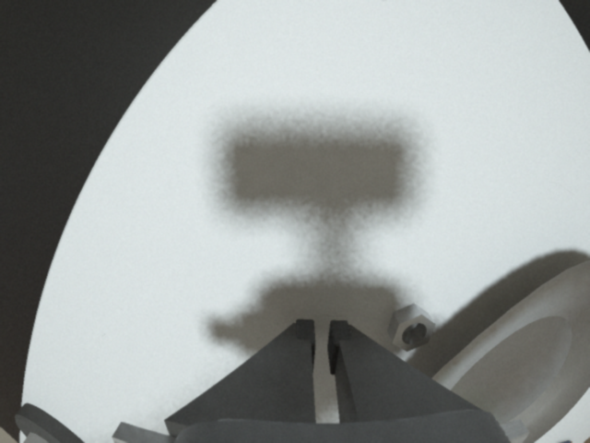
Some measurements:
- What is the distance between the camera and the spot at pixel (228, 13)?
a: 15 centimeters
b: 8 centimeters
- b
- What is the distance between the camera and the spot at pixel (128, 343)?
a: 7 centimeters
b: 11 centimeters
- b
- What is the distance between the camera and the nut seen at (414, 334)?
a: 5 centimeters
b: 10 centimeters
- b
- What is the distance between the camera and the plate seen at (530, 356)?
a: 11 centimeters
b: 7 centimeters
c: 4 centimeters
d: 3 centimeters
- a
